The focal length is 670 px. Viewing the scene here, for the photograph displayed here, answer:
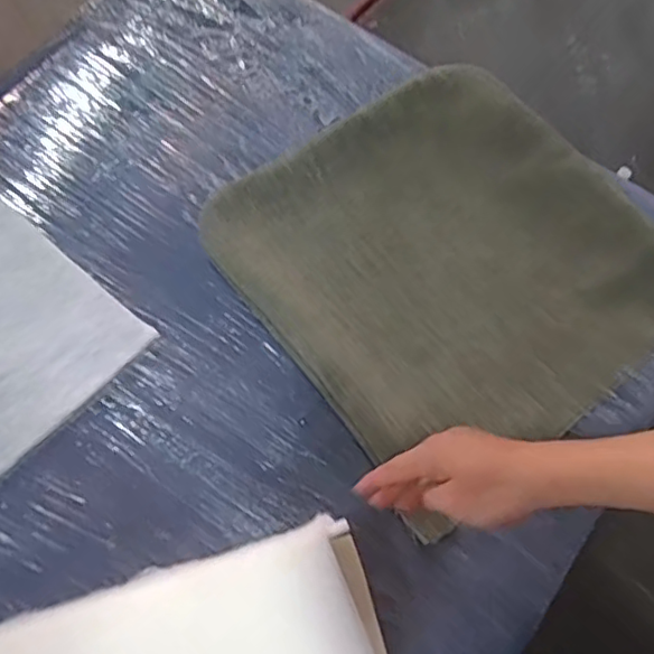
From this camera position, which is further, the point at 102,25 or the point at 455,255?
the point at 102,25

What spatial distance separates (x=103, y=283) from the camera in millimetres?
741

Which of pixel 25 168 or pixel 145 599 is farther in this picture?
pixel 25 168

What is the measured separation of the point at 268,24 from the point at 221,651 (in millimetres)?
778

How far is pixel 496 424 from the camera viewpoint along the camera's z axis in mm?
708

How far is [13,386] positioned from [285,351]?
28.4 cm

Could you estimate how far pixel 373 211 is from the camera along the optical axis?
81.5 cm

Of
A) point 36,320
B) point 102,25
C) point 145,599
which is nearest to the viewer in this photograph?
point 145,599

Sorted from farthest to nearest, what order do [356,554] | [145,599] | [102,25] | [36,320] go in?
[102,25]
[36,320]
[356,554]
[145,599]

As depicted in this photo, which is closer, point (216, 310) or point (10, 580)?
point (10, 580)

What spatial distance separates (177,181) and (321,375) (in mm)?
311

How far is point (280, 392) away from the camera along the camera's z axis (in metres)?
0.707

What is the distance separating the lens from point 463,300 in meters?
0.777

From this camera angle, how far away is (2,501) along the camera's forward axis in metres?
0.638

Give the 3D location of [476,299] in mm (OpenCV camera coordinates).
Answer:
(174, -32, 780)

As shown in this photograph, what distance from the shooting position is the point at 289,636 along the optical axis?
1.821 feet

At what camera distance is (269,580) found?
567 mm

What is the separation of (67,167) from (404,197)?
0.416 meters

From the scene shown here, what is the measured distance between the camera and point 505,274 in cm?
79.6

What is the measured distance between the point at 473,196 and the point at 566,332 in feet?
0.650

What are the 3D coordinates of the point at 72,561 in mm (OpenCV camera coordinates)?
(-245, 226, 628)

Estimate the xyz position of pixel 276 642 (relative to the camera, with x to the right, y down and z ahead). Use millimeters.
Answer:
(-43, 266, 555)

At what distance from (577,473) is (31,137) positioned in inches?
29.09
